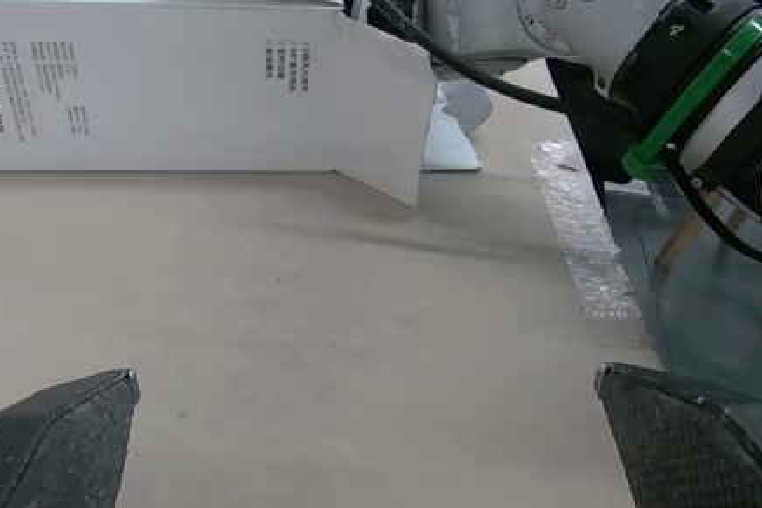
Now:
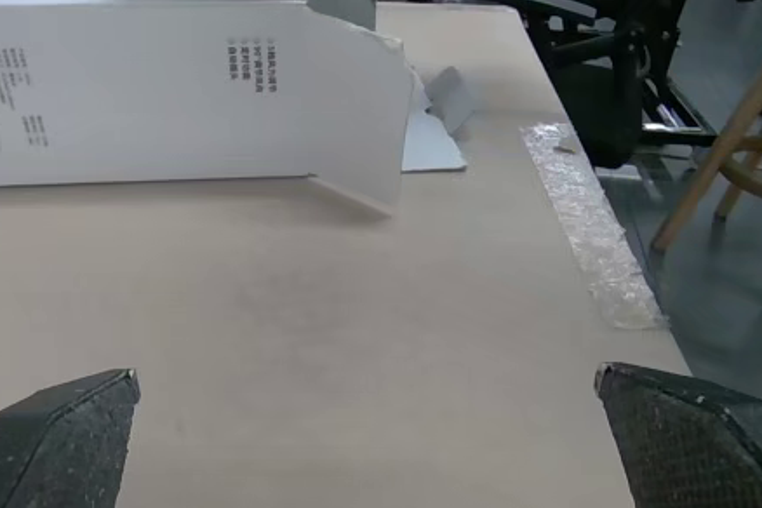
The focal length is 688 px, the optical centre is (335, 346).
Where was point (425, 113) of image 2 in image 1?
[442, 113]
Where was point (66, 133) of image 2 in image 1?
[105, 123]
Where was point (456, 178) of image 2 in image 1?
[469, 181]
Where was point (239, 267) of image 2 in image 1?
[264, 257]
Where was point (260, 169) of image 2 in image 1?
[286, 167]
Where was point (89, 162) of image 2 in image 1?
[125, 152]
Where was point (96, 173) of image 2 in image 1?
[131, 163]
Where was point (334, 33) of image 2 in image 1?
[364, 41]
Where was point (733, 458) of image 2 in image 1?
on the gripper
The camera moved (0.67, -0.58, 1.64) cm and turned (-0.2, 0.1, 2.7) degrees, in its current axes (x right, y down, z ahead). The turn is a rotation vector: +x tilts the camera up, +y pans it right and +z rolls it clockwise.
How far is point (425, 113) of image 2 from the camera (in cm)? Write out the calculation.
Match in image 1: (442, 113)
Lens distortion: small
Corrected for the turn = (442, 113) rotated by (0.2, -0.1, -2.7) degrees = (430, 106)
Shift in y = 106 - 113 = -7 px, too small to triangulate
Depth by eye ≈ 42.0 cm
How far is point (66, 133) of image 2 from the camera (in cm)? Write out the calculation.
Match in image 1: (105, 123)
Lens distortion: small
Corrected for the turn = (105, 123) rotated by (0.2, -0.1, -2.7) degrees = (93, 131)
Shift in x = 93 - 66 = 27 px
Pixels from centre = 93 - 335 = -242 px
Depth = (focal length · move right - pixels from centre · move ahead) / shift = (688 · 0.67 - (-242) · 1.64) / 27 = (460.96 - (-396.88)) / 27 = 857.84 / 27 = 31.8 cm
